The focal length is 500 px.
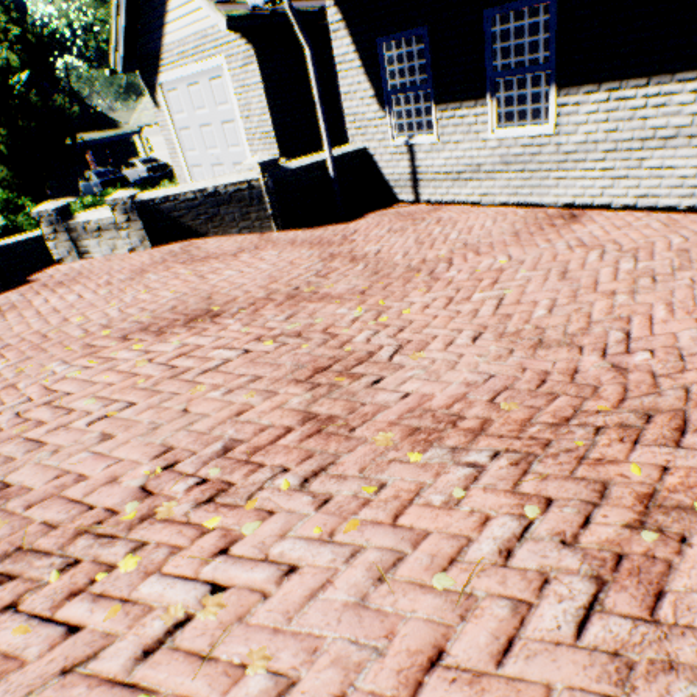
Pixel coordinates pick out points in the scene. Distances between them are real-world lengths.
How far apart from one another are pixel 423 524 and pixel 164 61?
14.2 m

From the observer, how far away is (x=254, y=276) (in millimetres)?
6426

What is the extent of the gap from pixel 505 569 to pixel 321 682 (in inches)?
35.1

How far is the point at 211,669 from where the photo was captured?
192 centimetres

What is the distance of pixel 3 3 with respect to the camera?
205ft

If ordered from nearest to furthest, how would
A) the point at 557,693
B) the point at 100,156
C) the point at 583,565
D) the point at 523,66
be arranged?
the point at 557,693
the point at 583,565
the point at 523,66
the point at 100,156

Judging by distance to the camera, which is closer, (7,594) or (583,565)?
(583,565)

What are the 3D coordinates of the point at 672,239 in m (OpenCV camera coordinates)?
(3.66, -1.22, 5.50)

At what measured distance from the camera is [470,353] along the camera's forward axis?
12.8ft

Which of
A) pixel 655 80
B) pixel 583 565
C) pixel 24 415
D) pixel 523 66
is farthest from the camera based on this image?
pixel 523 66

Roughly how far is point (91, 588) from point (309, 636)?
3.72 ft

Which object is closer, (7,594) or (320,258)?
(7,594)

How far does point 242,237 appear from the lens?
27.5ft

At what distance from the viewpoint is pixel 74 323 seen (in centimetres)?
580

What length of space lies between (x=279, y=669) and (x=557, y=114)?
7331mm

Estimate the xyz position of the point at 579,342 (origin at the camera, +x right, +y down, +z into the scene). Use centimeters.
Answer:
(182, -4, 382)

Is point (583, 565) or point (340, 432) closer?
point (583, 565)

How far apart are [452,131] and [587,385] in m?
6.06

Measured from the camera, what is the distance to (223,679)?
73.8 inches

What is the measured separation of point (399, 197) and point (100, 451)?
7.47 metres

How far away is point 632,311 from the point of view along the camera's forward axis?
4.14 m

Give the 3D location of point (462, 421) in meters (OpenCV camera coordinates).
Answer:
(0.73, 0.47, 3.13)

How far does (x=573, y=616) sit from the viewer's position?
6.14 feet
